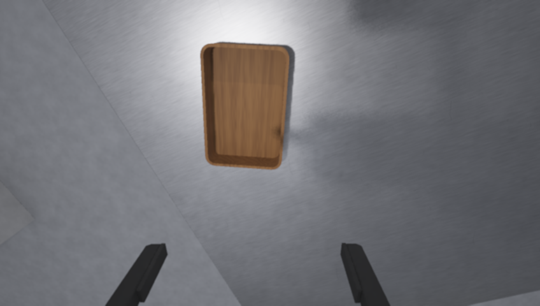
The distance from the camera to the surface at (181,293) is 1728 mm.
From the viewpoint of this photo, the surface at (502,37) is 277 mm away.
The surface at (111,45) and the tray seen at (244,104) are 160 mm apart.
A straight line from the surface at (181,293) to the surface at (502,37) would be 1946 mm long.
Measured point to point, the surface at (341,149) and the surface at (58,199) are 1723 mm apart.
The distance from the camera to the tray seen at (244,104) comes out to 317 mm.
